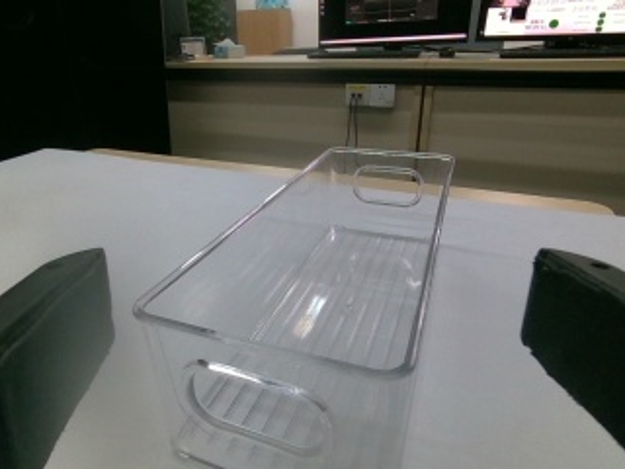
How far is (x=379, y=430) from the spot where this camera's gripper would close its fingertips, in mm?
64

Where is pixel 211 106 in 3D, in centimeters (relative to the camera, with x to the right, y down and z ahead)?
(-41.9, -53.1, 173.0)

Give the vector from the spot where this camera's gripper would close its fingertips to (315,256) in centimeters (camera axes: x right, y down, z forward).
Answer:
(0.3, 1.1, 22.3)

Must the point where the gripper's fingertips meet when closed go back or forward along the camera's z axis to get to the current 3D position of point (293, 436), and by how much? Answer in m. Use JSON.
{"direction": "forward", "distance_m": 0.064}

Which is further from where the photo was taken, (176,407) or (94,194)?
(94,194)

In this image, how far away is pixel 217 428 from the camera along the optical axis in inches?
6.76

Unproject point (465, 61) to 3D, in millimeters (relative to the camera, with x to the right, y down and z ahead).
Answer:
(462, -525, 1323)

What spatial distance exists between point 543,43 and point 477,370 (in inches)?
67.02

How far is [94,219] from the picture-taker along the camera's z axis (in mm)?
404

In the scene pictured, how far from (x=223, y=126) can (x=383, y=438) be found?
174.1cm

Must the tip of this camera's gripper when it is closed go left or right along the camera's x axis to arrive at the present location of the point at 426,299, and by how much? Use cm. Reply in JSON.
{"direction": "right", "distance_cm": 4.1}

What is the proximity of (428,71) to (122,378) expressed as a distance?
137.9cm

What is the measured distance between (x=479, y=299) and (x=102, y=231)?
0.323m

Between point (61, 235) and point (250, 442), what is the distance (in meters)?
0.302

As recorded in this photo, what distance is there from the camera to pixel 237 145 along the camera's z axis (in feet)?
5.817

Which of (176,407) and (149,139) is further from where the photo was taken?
(149,139)

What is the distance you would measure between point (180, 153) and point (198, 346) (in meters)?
1.868

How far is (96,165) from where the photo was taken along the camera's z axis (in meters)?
0.577

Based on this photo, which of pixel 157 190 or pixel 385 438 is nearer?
pixel 385 438

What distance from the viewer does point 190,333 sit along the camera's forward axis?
143 millimetres

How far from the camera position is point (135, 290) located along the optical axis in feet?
0.959

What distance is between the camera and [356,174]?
359 mm

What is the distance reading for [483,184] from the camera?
154.2cm

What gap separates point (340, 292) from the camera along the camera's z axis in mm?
295

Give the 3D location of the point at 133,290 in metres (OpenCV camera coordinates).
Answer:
(-0.127, 0.040, 0.292)

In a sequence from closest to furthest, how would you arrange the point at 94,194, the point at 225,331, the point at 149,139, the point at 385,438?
1. the point at 385,438
2. the point at 225,331
3. the point at 94,194
4. the point at 149,139

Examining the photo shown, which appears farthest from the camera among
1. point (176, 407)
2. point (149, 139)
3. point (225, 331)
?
point (149, 139)
